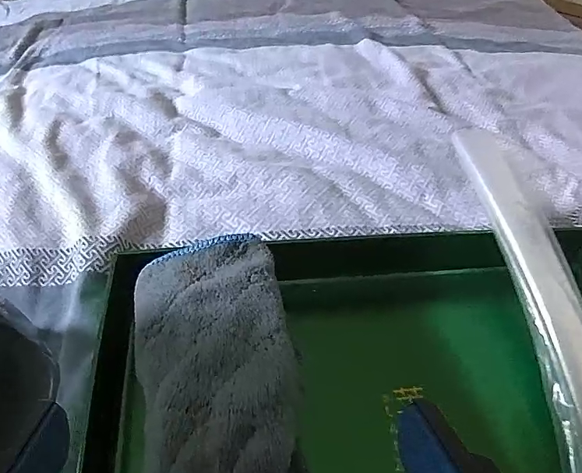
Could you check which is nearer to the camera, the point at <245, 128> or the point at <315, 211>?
I'd say the point at <315, 211>.
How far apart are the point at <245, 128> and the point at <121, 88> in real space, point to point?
6.1 in or so.
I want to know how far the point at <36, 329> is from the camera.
The camera is 9.8 in from the point at <36, 329>.
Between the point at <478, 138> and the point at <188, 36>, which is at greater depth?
The point at <188, 36> sits farther back.
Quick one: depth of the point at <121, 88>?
It's about 17.5 in away.
